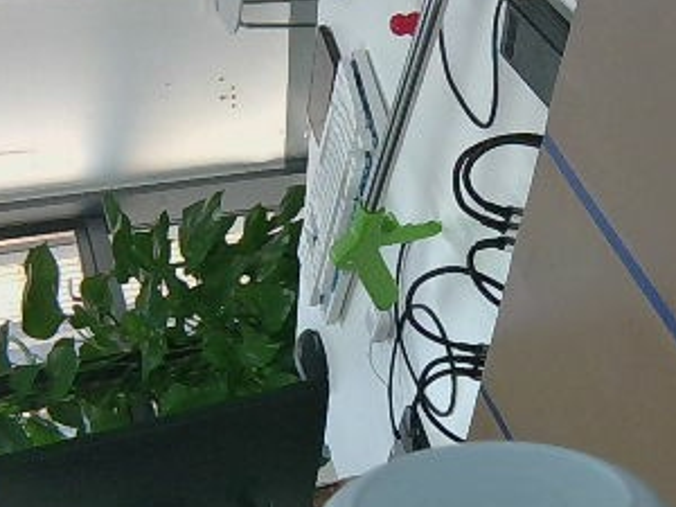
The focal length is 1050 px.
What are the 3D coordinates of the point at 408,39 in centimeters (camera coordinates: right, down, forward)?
(7.1, -21.1, 104.6)

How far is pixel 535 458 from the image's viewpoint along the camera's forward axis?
0.160 metres

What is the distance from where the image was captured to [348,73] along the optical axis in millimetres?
1175

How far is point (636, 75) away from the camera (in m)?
0.529

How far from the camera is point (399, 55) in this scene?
42.15 inches

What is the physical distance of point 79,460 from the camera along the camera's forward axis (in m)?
0.966

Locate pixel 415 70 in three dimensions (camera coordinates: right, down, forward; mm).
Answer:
(63, -147, 848)

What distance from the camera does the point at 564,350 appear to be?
65.8 centimetres

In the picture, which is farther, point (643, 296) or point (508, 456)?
point (643, 296)

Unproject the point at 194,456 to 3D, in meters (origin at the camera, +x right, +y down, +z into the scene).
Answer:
(-0.136, 0.195, 1.025)

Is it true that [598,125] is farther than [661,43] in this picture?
Yes

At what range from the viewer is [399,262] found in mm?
1173

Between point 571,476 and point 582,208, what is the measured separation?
1.540 ft

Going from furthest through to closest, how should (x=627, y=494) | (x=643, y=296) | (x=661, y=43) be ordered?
1. (x=643, y=296)
2. (x=661, y=43)
3. (x=627, y=494)

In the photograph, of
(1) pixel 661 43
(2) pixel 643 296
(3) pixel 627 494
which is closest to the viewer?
(3) pixel 627 494

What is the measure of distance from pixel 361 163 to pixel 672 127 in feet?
2.250

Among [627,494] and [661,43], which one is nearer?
[627,494]

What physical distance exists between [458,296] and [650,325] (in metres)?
0.461

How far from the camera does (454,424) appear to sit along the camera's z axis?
3.279 ft

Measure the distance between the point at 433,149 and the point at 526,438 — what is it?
0.372m

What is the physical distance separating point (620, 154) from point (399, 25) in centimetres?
46.5

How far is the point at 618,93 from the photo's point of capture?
54.9 cm

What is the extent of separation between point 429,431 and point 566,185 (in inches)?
22.75
